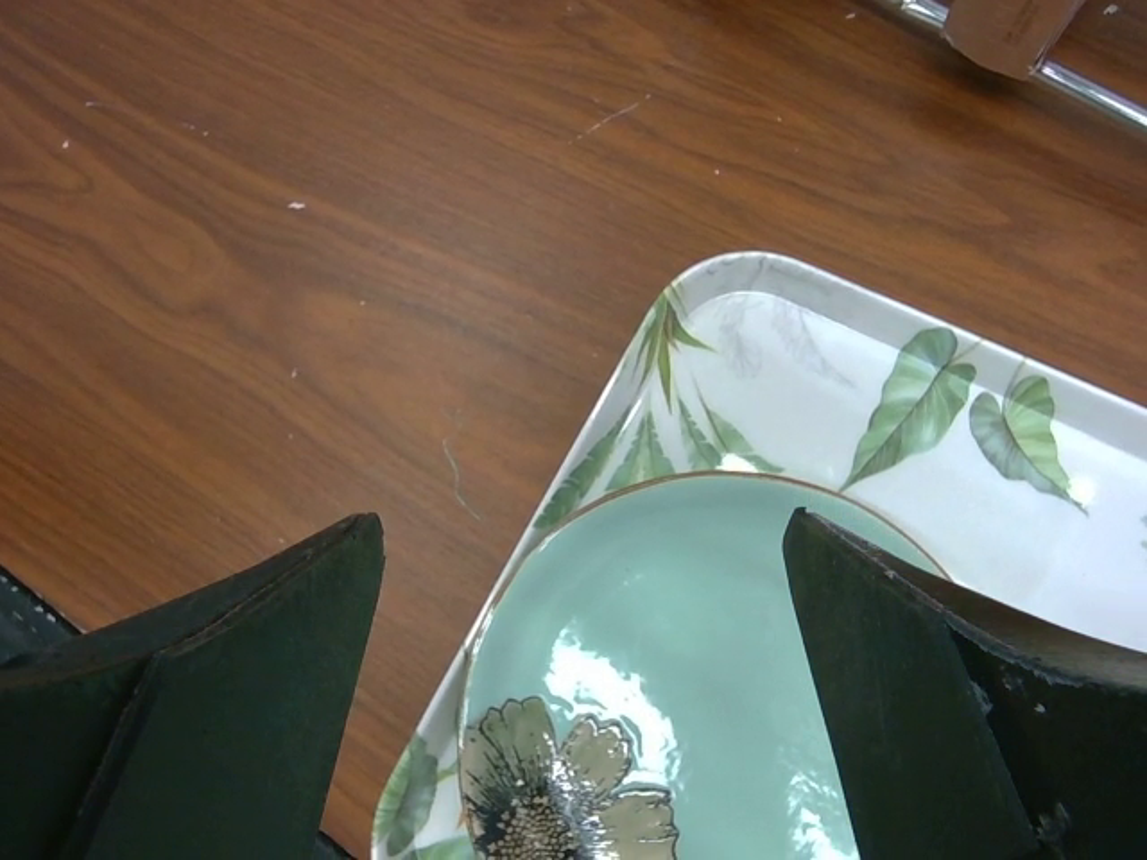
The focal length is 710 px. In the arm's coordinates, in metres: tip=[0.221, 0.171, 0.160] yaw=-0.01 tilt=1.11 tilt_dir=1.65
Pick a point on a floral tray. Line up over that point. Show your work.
Floral tray: pixel (766, 366)
Going straight down, the gripper lands at: (639, 561)
Gap right in the picture ≈ 0.053 m
Gap up in the picture ≈ 0.081 m
Picture right, in the arm's axes = (cos(yaw), sin(yaw)) = (cos(-0.01), sin(-0.01)) = (1.000, -0.010)
Picture up, in the arm's axes = (-sin(yaw), cos(yaw)) = (0.010, 1.000)
Move = gap right × picture right + gap up × picture up = 0.053 × (1.000, -0.010) + 0.081 × (0.010, 1.000) = (0.054, 0.080) m
New position = tip + move = (0.221, 0.171) + (0.054, 0.080) = (0.275, 0.251) m
Length of the move = √(0.054² + 0.080²) = 0.097 m
Lined up before the move (within 0.02 m)? 0.097 ≥ 0.02, so no
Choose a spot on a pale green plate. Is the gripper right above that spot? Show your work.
Pale green plate: pixel (642, 721)
Going straight down, the gripper lands at: (639, 561)
Gap right in the picture ≈ 0.000 m
Gap up in the picture ≈ -0.061 m
Picture right, in the arm's axes = (cos(yaw), sin(yaw)) = (cos(-0.01), sin(-0.01)) = (1.000, -0.010)
Picture up, in the arm's axes = (-sin(yaw), cos(yaw)) = (0.010, 1.000)
Move = gap right × picture right + gap up × picture up = 0.000 × (1.000, -0.010) + (-0.061) × (0.010, 1.000) = (-0.001, -0.061) m
New position = tip + move = (0.221, 0.171) + (-0.001, -0.061) = (0.220, 0.110) m
Length of the move = √((-0.001)² + (-0.061)²) = 0.061 m
Lined up (within 0.02 m)? 0.061 ≥ 0.02, so no
